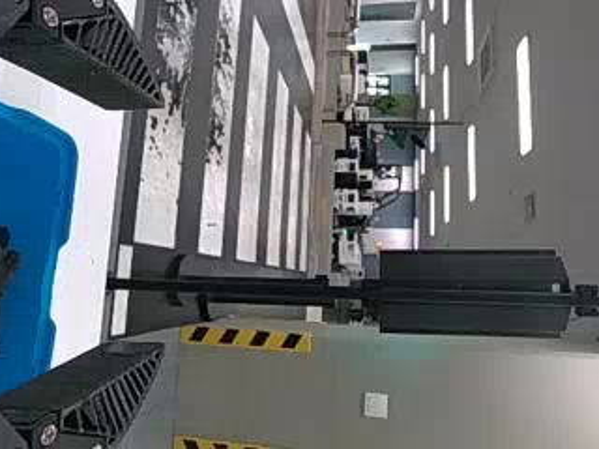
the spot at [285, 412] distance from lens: 226 cm
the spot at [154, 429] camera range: 215 cm
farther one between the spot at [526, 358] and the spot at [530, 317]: the spot at [526, 358]
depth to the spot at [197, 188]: 264 cm
